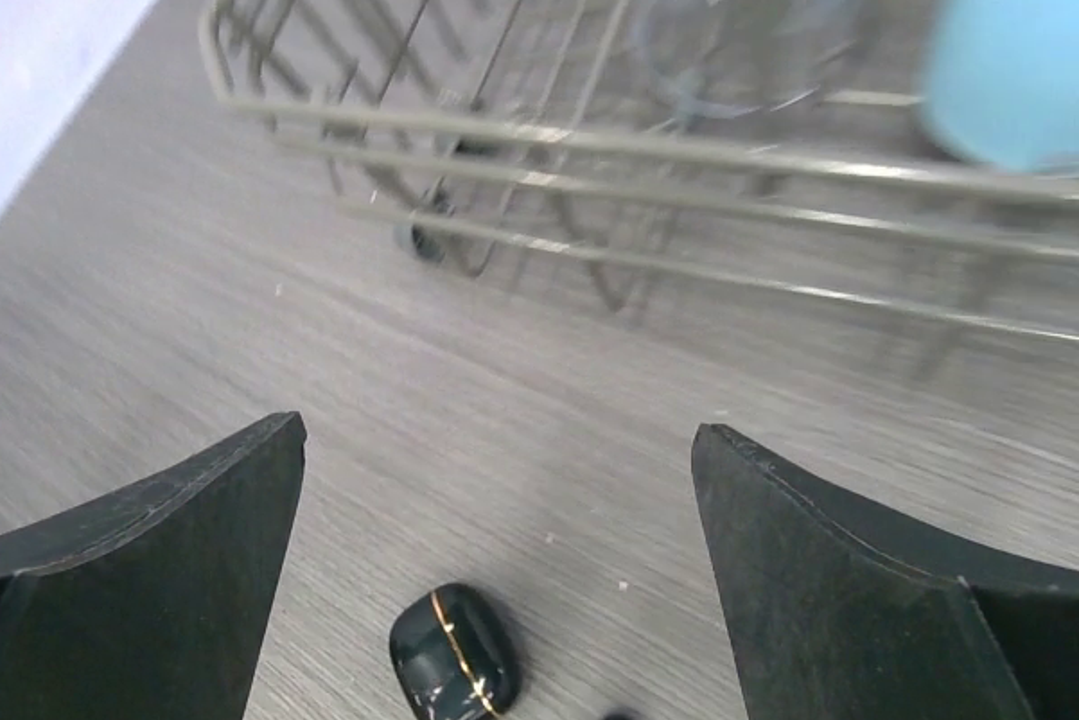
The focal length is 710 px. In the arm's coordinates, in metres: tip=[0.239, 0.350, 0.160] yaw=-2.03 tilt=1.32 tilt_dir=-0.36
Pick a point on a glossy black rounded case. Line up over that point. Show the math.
Glossy black rounded case: at (451, 645)
Spot straight below the gripper: (627, 554)
Error right in the image ≈ -0.062 m
Error up in the image ≈ -0.033 m
Image right, in the arm's axes = (cos(yaw), sin(yaw)) = (cos(-2.03), sin(-2.03)) = (-0.443, -0.896)
Image up, in the arm's axes = (-sin(yaw), cos(yaw)) = (0.896, -0.443)
Move = error right * image right + error up * image up = -0.062 * (-0.443, -0.896) + (-0.033) * (0.896, -0.443) = (-0.002, 0.070) m
New position = tip + move = (0.239, 0.350) + (-0.002, 0.070) = (0.237, 0.420) m
Distance to move = sqrt((-0.002)^2 + 0.070^2) = 0.070 m
Lined up already (within 0.02 m)? 0.070 >= 0.02, so no
